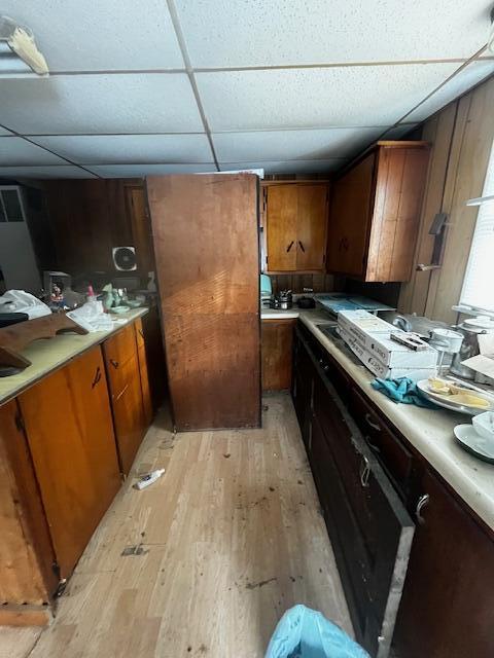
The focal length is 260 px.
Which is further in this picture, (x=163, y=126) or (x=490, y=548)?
(x=163, y=126)

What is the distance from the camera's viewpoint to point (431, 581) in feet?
2.17

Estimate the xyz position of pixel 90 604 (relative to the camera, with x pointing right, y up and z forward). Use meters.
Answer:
(-0.65, -1.14, 1.07)

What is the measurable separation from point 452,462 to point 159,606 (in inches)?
49.7

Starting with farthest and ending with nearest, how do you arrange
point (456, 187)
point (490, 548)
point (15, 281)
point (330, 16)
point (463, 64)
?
point (15, 281), point (456, 187), point (463, 64), point (330, 16), point (490, 548)

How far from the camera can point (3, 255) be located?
2398 millimetres

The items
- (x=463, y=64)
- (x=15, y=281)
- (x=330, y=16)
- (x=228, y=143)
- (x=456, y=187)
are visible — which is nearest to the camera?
(x=330, y=16)

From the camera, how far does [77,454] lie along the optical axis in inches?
45.8

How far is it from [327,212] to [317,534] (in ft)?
7.93

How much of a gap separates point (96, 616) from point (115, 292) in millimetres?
1861

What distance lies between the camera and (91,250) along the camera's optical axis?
8.93 feet

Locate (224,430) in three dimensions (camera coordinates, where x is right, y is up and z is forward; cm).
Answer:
(-18, -84, 214)

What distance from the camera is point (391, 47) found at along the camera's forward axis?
0.95 metres

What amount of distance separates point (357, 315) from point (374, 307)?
0.55 m

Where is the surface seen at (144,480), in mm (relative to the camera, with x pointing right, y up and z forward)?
(-649, -962, 1643)

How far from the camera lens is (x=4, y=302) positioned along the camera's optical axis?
1.35 meters

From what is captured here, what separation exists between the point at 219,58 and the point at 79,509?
198 centimetres

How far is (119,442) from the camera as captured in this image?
1.55 metres

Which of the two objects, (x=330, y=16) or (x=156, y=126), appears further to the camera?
(x=156, y=126)

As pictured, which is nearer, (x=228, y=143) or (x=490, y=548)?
(x=490, y=548)

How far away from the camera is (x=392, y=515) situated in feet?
2.24

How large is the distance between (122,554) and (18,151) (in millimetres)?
2633

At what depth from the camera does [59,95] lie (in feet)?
3.92
